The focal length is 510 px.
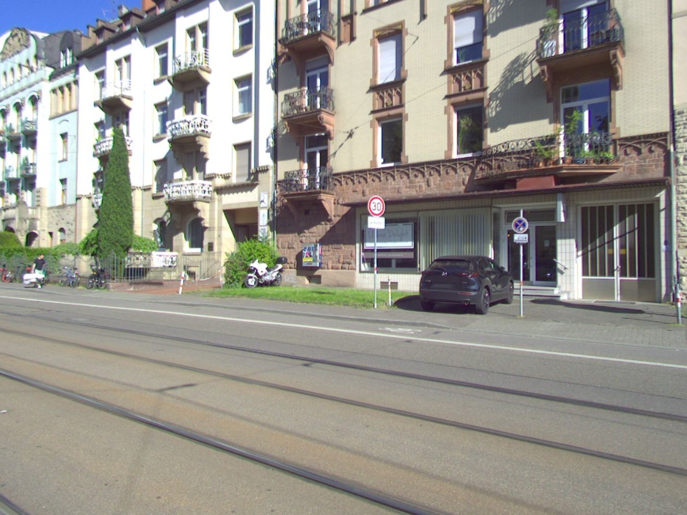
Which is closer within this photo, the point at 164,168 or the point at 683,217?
the point at 683,217

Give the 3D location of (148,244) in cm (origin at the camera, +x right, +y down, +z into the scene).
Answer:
(-1020, -66, 2634)

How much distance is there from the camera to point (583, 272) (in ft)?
56.1

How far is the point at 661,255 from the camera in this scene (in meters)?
15.8

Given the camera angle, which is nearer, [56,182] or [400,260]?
[400,260]

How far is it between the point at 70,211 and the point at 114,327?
3080cm

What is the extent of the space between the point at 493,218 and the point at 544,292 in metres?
3.26

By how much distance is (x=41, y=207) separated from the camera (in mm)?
39281

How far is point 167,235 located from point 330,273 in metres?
12.5

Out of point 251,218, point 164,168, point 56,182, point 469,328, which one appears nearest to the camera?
point 469,328

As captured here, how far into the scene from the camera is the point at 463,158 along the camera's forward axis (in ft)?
63.0

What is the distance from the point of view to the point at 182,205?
28644mm

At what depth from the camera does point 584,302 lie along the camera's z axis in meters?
16.2

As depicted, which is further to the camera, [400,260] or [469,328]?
[400,260]

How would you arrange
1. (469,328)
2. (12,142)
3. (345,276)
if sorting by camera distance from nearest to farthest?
(469,328) < (345,276) < (12,142)

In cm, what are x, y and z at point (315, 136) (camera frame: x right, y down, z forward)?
(-121, -514, 2198)

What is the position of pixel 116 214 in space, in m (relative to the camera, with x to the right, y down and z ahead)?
(-10.81, -1.99, 23.89)

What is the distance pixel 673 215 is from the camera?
15311mm

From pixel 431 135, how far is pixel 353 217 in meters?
4.79

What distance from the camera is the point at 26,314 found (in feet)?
44.6

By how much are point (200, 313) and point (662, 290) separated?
45.4 feet

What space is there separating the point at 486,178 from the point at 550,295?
180 inches

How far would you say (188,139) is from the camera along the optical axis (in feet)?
89.9
